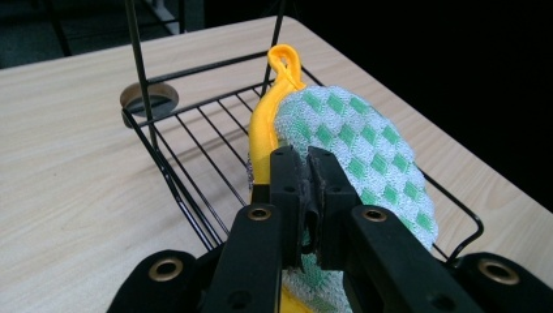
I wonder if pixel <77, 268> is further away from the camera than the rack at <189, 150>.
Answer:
no
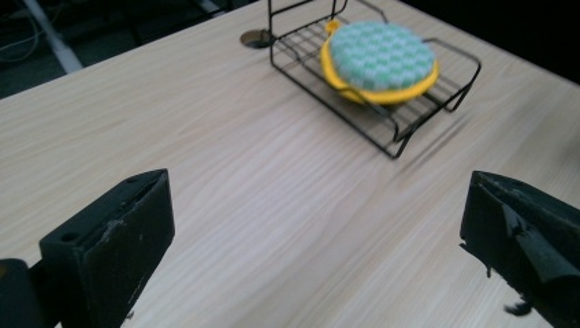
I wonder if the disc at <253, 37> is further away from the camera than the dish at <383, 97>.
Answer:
yes
